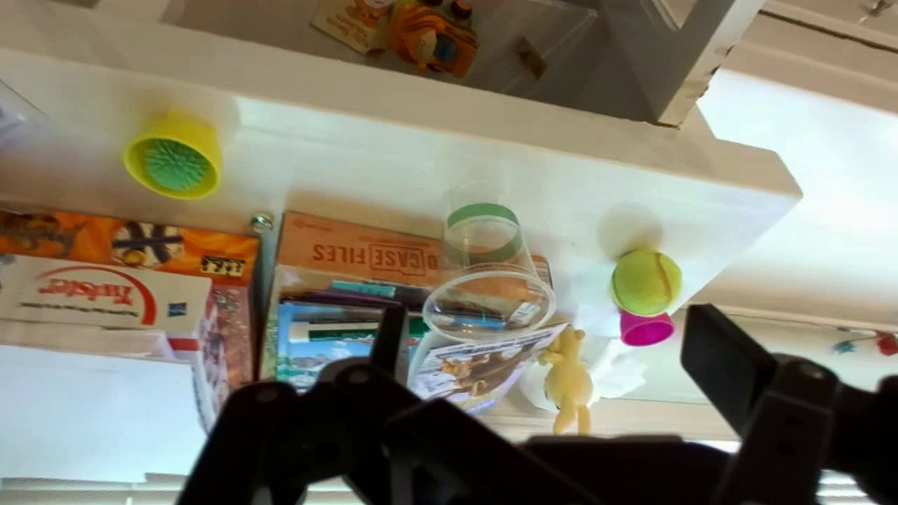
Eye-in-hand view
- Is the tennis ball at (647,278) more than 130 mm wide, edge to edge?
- No
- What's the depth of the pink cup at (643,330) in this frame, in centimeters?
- About 56.4 cm from the camera.
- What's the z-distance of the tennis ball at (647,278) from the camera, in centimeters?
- It's roughly 46.2 cm from the lens.
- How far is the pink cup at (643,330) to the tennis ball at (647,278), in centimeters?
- The distance is about 12.4 cm.
